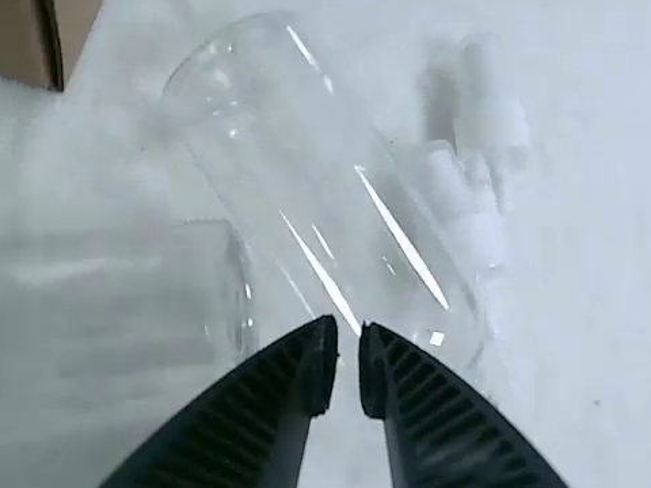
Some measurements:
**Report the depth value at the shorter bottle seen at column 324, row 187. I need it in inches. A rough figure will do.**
7 inches

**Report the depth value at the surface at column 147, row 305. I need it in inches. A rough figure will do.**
6 inches

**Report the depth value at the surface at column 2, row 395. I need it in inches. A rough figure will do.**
6 inches

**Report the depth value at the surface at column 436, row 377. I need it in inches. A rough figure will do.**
4 inches

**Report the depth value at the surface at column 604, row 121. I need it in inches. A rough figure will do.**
9 inches

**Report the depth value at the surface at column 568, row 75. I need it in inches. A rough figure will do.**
9 inches

